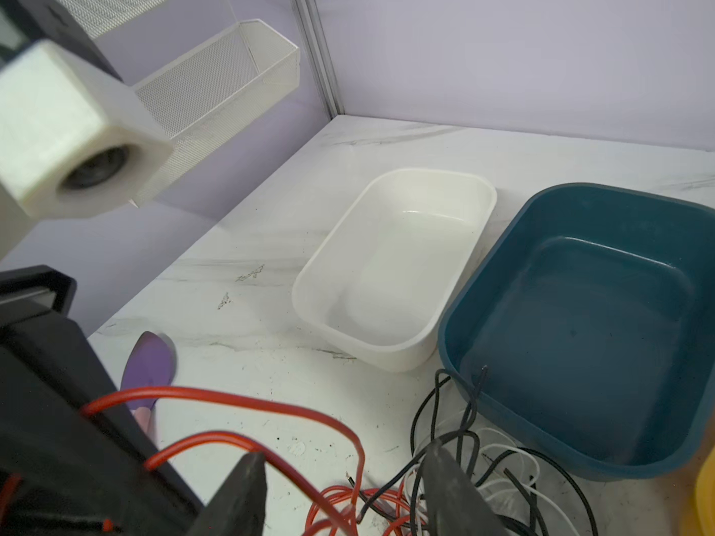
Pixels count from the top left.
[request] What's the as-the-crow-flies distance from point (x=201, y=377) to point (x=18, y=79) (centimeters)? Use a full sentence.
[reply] The 3D distance between point (x=201, y=377) and point (x=18, y=79) comes to 40.0 cm.
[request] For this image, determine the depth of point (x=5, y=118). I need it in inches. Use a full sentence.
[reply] Point (x=5, y=118) sits 2.6 in from the camera.
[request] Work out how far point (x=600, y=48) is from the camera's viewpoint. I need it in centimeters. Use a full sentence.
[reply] The estimated depth of point (x=600, y=48) from the camera is 45.2 cm.
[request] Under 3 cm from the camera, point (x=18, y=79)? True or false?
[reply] false
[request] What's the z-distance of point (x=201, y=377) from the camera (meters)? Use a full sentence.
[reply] Point (x=201, y=377) lies at roughly 0.408 m from the camera.
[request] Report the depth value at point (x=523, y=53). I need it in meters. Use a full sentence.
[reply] From the viewpoint of this photo, point (x=523, y=53) is 0.507 m away.
